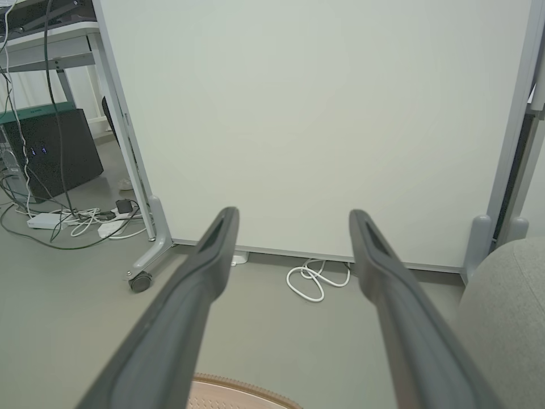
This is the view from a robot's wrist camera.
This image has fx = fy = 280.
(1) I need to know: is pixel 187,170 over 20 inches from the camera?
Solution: yes
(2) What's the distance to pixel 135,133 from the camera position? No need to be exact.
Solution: 34 inches
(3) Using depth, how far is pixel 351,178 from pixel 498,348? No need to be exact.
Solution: 18 inches
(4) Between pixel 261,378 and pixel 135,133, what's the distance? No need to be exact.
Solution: 30 inches
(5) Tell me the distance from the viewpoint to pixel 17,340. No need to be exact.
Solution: 30 inches
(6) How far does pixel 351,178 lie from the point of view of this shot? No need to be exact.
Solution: 27 inches
